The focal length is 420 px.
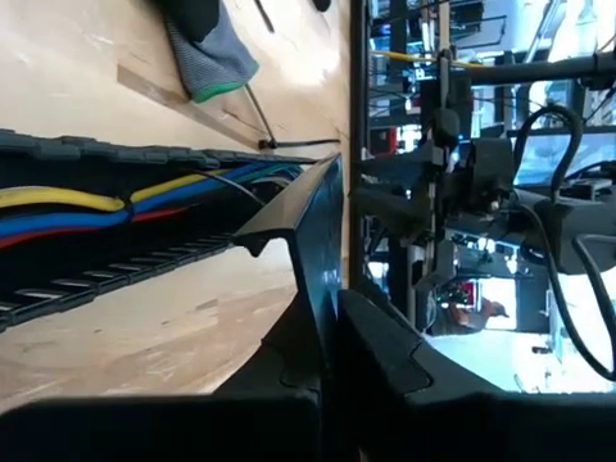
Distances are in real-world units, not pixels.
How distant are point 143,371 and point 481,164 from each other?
11.90 inches

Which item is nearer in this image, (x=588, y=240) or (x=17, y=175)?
(x=17, y=175)

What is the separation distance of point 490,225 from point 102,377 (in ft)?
1.105

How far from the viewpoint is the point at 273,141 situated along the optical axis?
0.378m

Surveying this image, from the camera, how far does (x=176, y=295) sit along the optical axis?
0.804ft

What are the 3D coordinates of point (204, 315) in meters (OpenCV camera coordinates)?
(-0.069, 0.056, 0.275)

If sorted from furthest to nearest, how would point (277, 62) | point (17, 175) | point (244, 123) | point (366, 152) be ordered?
point (366, 152) > point (277, 62) > point (244, 123) > point (17, 175)

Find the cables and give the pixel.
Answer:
(16, 226)

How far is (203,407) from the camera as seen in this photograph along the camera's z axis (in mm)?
34

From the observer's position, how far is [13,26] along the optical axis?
0.150 metres

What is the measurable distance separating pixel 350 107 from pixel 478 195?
15.17 inches

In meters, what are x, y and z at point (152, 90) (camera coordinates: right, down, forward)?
(-0.085, -0.076, 0.224)

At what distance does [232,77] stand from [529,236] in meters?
0.287

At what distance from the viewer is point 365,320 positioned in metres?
0.083

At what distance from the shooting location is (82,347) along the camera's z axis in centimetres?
18.1

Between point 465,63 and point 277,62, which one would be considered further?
point 465,63

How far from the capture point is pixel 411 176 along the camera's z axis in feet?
1.369

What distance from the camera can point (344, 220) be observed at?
0.674 meters
